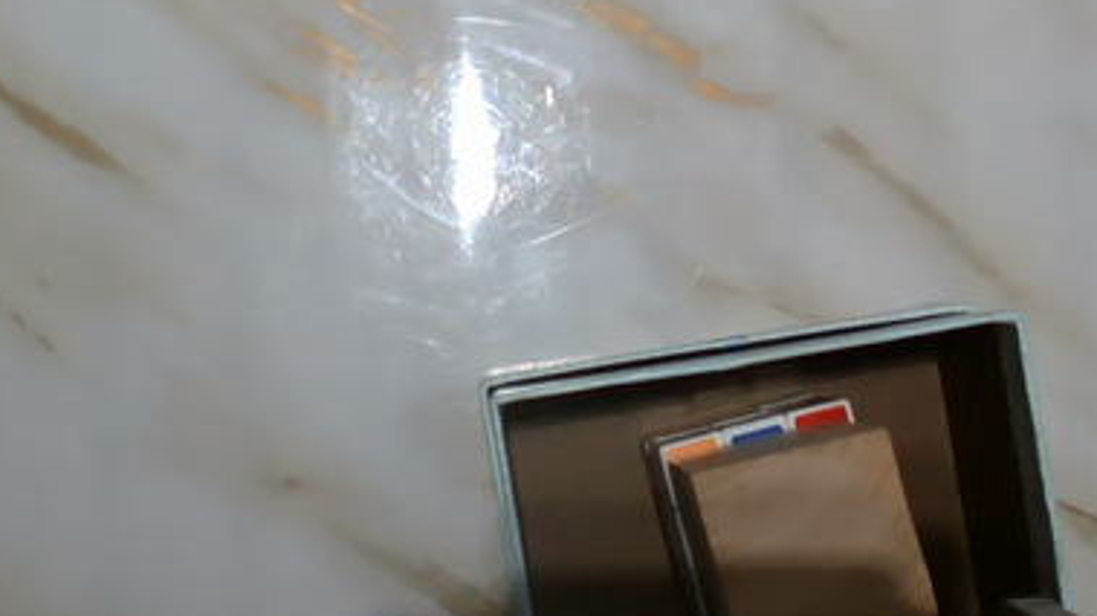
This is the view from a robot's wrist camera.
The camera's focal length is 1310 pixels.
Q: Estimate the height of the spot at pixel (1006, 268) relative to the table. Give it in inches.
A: Relative to the table, the height of the spot at pixel (1006, 268) is 0.0 inches.
